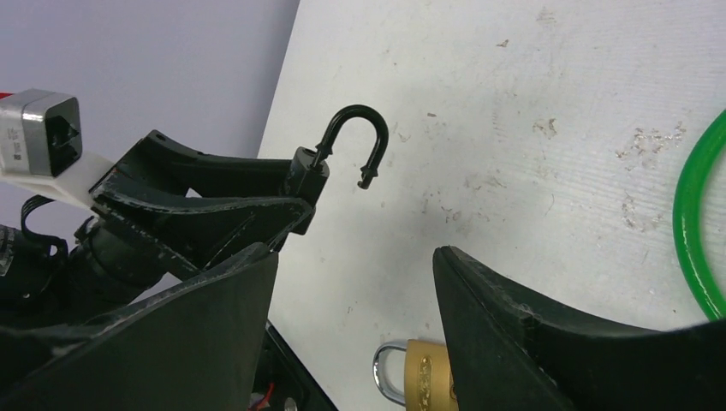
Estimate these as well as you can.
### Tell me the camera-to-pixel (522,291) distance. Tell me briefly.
About 9.3 centimetres from the camera.

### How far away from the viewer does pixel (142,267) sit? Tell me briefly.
Roughly 25.5 centimetres from the viewpoint.

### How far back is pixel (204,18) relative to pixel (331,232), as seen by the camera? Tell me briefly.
That's about 13.3 centimetres.

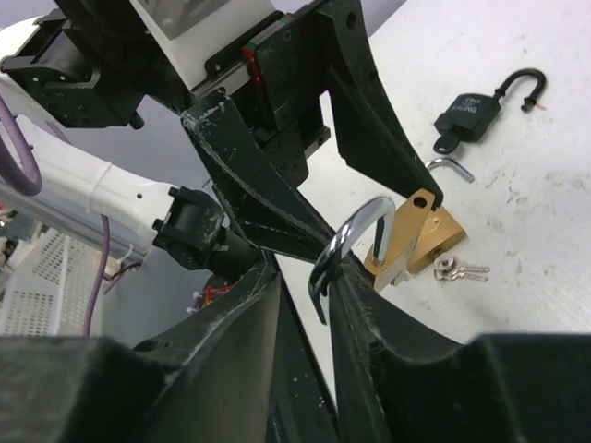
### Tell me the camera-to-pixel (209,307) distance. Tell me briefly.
About 9.8 centimetres from the camera.

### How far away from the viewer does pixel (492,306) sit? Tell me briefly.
Roughly 33.3 centimetres from the viewpoint.

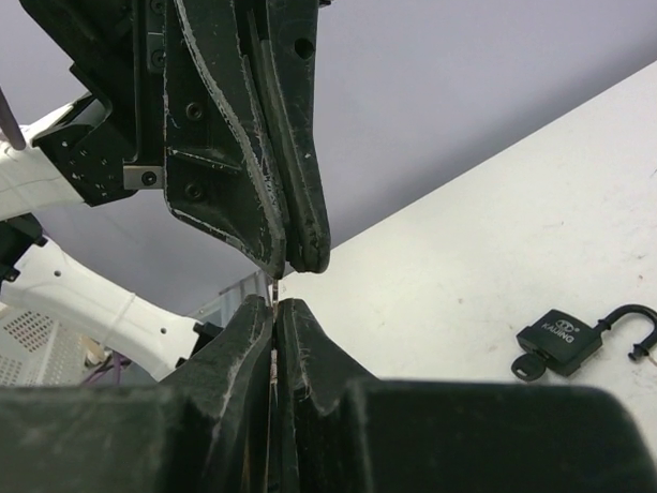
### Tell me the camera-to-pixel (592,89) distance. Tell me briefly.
About 76.5 centimetres from the camera.

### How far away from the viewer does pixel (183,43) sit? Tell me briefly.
Roughly 15.9 centimetres from the viewpoint.

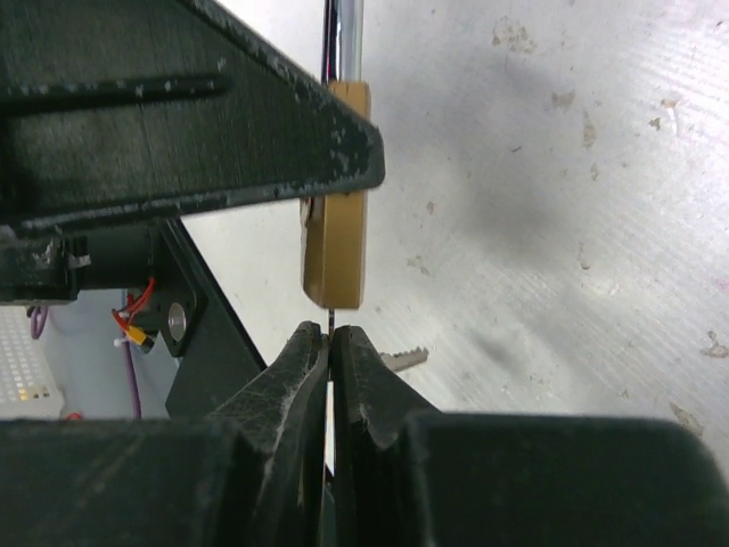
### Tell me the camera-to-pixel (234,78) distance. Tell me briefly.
About 9.5 centimetres from the camera.

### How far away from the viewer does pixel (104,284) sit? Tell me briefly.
Roughly 39.6 centimetres from the viewpoint.

